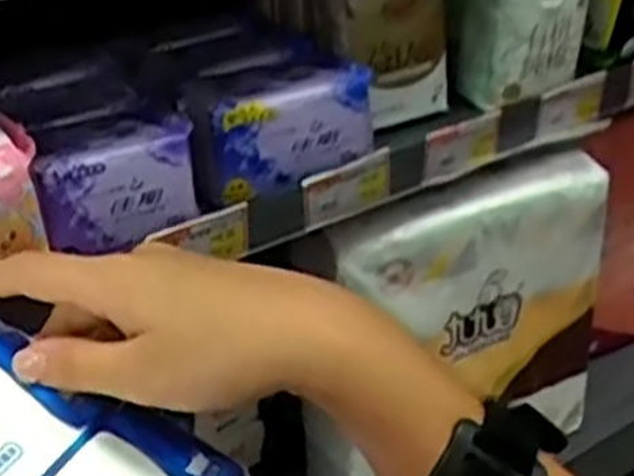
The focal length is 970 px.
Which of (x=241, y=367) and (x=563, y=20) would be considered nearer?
(x=241, y=367)

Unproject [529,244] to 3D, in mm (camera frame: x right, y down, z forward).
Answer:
(173, 5, 804)

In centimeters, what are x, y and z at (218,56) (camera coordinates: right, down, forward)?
(-6.9, -12.6, 67.9)

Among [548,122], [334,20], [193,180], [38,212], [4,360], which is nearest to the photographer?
[4,360]

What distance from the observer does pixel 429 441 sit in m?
0.318

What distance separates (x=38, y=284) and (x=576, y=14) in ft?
1.611

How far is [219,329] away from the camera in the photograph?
32.4cm

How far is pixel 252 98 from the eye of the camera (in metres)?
0.624

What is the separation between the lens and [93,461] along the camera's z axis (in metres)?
0.337

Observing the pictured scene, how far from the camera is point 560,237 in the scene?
2.698 ft

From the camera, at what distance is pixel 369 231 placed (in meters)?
0.719

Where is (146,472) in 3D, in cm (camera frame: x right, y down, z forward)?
(-6.1, 8.4, 34.3)

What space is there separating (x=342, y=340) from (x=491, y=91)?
477 millimetres

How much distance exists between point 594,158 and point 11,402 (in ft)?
1.997

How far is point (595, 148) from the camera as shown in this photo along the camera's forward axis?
2.778 ft

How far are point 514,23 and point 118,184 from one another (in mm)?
320

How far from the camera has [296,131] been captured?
0.625 meters

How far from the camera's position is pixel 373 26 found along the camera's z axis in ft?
2.225

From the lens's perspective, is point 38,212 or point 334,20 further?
point 334,20

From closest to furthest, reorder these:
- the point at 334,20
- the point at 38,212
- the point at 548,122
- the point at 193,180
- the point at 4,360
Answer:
1. the point at 4,360
2. the point at 38,212
3. the point at 193,180
4. the point at 334,20
5. the point at 548,122

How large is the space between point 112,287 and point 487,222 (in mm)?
485

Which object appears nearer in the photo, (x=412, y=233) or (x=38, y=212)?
(x=38, y=212)

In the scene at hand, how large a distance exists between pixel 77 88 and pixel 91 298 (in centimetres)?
35.1
